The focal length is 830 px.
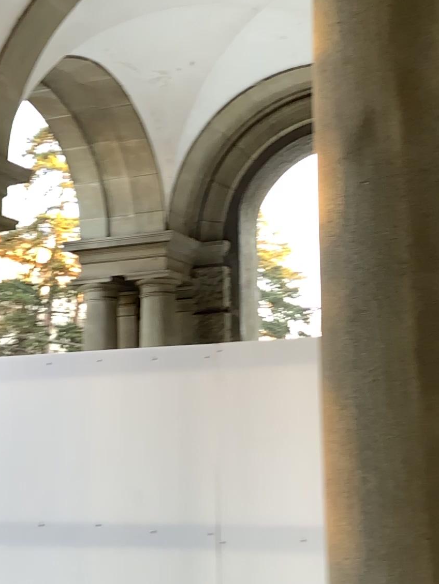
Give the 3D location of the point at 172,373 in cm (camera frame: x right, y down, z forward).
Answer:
(-27, 47, 482)

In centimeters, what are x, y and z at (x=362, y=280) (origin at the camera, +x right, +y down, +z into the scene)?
(27, -2, 154)

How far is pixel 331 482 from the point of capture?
158 centimetres

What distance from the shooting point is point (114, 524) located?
15.8 ft

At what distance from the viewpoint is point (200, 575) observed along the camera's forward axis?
15.1 ft

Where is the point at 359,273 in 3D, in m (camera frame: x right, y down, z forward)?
(0.26, -0.04, 1.55)

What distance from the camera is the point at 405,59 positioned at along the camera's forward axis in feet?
5.09

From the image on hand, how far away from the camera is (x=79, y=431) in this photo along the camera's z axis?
5.00m

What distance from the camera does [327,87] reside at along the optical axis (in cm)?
164

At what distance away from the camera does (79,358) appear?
16.7 feet

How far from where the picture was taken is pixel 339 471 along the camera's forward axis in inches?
61.2

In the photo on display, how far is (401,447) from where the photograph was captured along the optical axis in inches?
57.5
